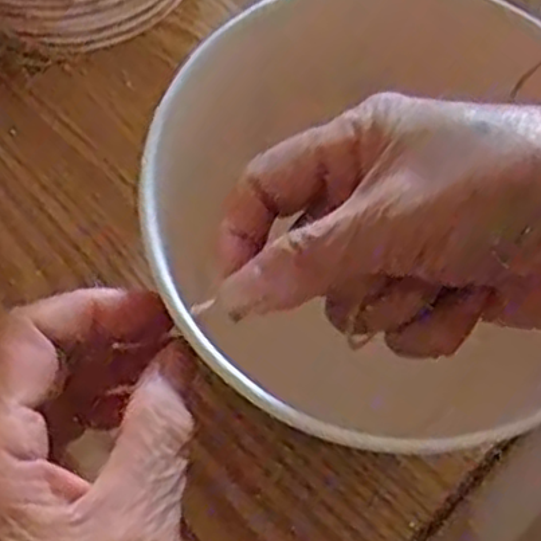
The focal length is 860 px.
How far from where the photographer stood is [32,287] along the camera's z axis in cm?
40.1

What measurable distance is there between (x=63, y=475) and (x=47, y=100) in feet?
0.819

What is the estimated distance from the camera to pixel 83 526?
226 millimetres

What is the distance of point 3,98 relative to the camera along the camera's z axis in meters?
0.428

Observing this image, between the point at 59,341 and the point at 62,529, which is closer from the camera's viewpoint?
the point at 62,529

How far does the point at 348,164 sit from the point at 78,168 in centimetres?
19.4

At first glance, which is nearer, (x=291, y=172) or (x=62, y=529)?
(x=62, y=529)

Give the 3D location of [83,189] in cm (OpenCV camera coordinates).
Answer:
(-9.1, -3.9, 41.5)

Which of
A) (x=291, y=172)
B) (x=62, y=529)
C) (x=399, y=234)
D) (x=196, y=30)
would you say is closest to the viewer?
(x=62, y=529)

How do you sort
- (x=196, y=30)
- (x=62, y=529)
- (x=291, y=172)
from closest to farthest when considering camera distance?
(x=62, y=529) < (x=291, y=172) < (x=196, y=30)

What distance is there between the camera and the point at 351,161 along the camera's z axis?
26.7 centimetres

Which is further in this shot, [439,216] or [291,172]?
[291,172]

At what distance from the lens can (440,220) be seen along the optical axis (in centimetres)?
24.5

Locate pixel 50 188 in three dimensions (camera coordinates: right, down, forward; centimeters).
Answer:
(-10.8, -4.0, 41.5)

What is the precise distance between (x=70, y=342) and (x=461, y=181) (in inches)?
4.78

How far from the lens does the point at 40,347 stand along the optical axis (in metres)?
0.244

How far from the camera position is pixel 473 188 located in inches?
9.36

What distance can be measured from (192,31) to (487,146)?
25.8cm

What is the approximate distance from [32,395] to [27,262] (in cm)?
17.8

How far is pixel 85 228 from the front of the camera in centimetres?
41.1

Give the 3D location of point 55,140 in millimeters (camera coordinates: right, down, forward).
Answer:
(-107, -65, 423)

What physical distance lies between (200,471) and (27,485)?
15.4cm

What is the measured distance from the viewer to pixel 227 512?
1.209ft
